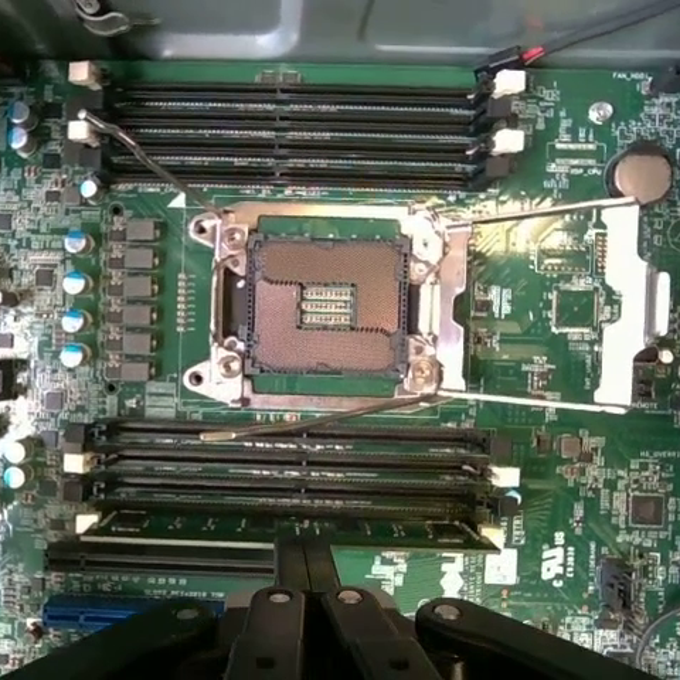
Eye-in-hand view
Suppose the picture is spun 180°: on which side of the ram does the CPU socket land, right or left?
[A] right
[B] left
B
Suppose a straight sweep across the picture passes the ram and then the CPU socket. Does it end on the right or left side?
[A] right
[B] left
A
